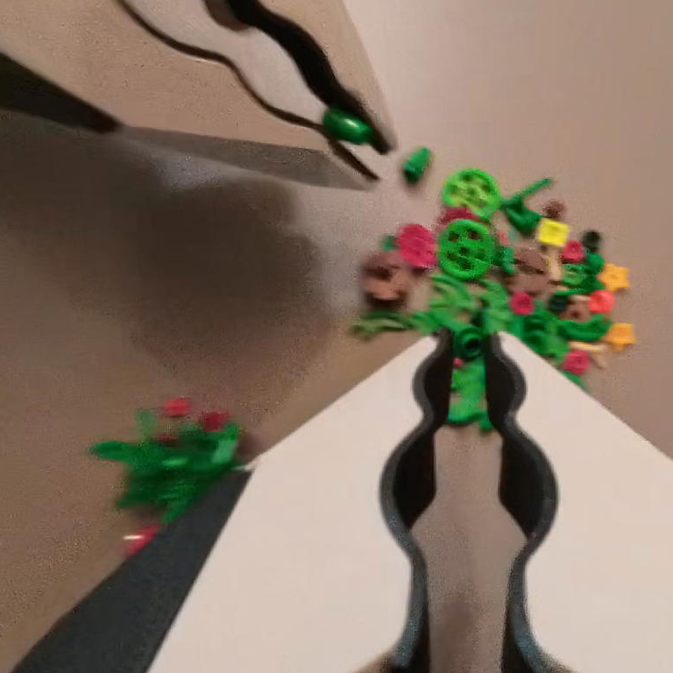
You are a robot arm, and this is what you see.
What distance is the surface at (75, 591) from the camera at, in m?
0.217
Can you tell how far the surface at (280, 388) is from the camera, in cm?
22.6
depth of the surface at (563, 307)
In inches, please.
8.6
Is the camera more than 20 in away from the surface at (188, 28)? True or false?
False
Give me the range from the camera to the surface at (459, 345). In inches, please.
6.9
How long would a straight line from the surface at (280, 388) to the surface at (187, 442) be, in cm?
3.4
